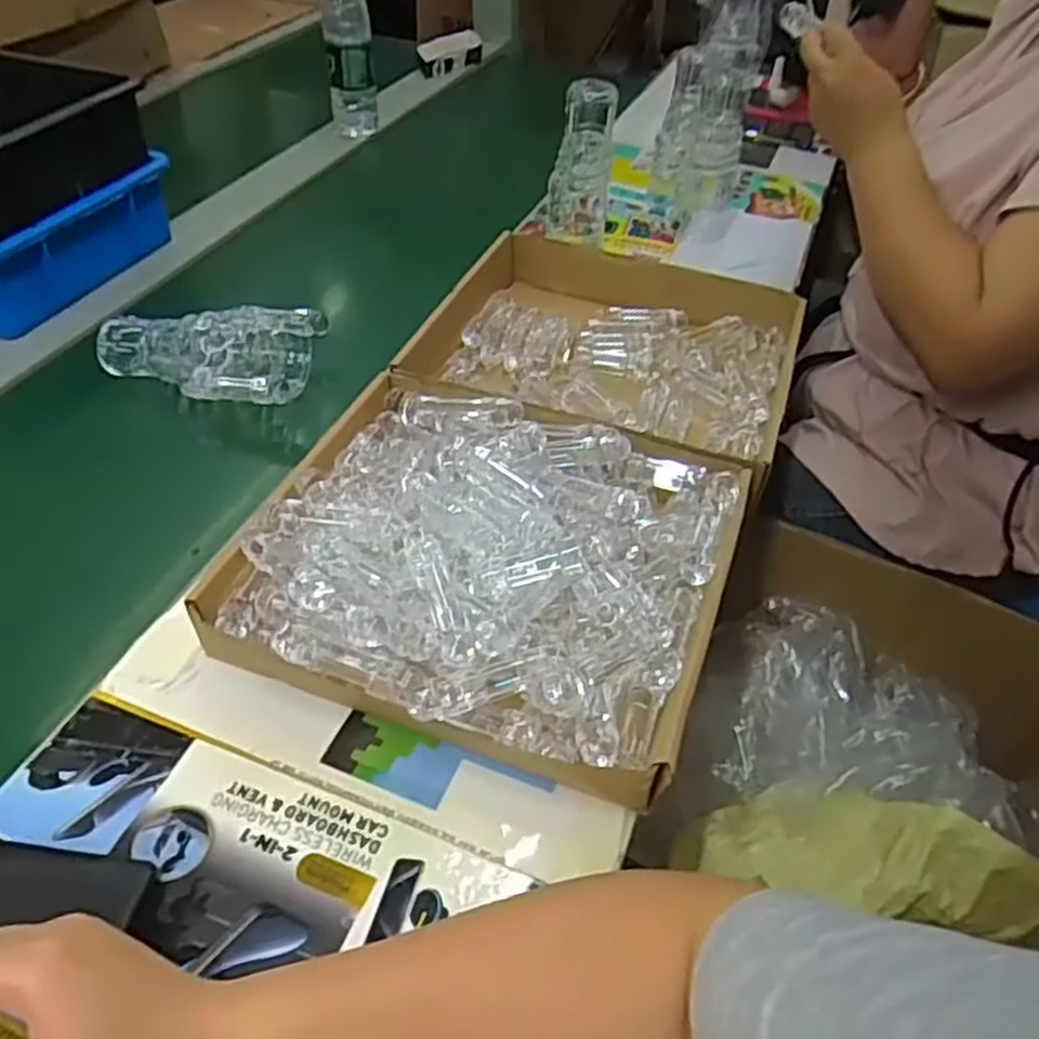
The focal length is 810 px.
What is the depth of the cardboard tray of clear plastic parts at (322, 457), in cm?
55.6
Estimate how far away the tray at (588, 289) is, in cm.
76.1
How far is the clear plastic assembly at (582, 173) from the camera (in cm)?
92.0
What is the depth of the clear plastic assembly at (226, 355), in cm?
72.9
